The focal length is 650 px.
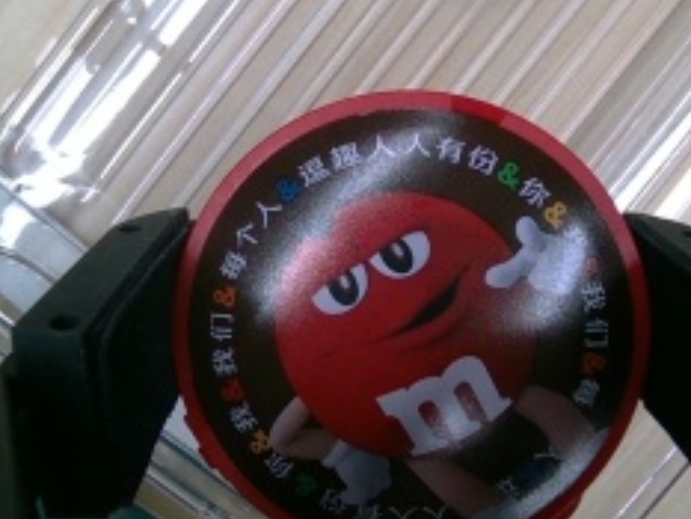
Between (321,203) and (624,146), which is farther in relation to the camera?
(624,146)

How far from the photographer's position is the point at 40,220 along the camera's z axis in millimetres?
179

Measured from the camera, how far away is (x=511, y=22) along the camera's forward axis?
0.176 metres

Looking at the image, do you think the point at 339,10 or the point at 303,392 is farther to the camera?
the point at 339,10

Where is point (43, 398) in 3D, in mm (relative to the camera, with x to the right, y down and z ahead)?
(-33, 15, 72)

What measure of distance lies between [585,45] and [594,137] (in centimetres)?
2.5

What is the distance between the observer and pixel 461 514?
0.088 m

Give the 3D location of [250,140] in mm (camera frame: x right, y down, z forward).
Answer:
(-26, -33, 178)

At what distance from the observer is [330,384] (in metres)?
0.089

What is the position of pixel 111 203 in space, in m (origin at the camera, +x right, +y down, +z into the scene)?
(-0.065, -0.016, 0.180)

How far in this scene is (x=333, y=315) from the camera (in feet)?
0.290

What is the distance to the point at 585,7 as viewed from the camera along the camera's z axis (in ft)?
0.575

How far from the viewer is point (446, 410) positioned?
3.46 inches

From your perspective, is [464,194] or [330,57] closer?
[464,194]

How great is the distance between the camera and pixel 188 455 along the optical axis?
182 millimetres

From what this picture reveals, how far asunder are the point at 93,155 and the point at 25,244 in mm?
31

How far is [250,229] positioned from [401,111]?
0.086 ft

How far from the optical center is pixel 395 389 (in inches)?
3.47

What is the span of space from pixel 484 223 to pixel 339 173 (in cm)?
2.1

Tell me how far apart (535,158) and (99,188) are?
0.433 feet

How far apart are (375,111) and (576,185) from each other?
29mm
